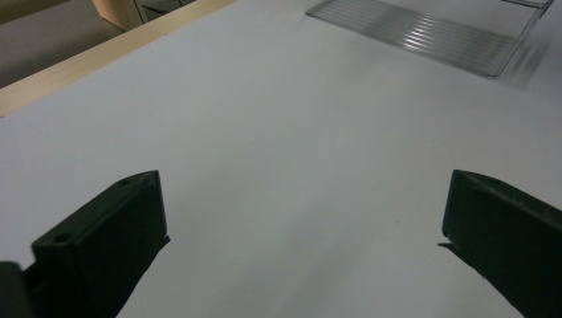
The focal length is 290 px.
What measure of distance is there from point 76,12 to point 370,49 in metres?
2.284

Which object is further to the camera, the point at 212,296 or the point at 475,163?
the point at 475,163

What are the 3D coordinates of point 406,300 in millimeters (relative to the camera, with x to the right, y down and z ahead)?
(77, 86, 175)

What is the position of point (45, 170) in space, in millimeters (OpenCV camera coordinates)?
(-201, 9, 243)

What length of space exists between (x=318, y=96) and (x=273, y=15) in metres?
0.185

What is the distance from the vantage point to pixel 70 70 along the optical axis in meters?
0.367

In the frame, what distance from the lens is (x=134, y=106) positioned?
0.292m

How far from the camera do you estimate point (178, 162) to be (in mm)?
246

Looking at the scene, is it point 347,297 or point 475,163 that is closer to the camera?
point 347,297

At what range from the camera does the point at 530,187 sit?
0.221m

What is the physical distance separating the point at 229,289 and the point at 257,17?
1.173 ft

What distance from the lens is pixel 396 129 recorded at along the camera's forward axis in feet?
0.865

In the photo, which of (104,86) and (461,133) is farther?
(104,86)

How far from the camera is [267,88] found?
30.5 centimetres

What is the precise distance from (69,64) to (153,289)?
350 mm

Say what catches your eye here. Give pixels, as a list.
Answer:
- clear ribbed tray (424, 33)

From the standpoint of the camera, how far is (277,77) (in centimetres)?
31.7

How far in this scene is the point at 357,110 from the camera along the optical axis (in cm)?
28.1
